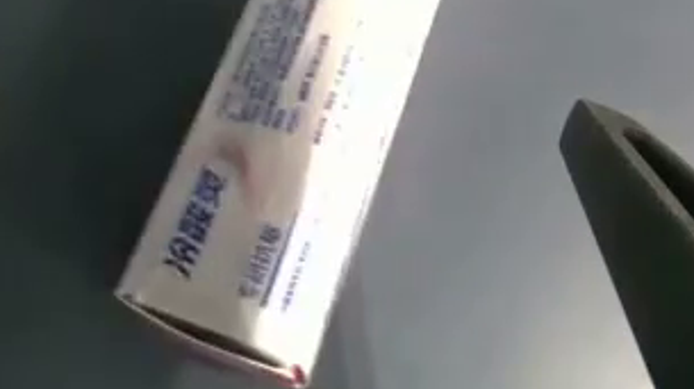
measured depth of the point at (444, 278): 0.221 meters
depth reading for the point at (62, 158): 0.228 meters
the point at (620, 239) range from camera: 0.119 meters
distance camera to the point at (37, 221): 0.220 meters
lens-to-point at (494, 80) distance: 0.244 meters
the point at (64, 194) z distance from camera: 0.224 meters
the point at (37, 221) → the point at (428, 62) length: 0.134 meters
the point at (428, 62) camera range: 0.245 meters
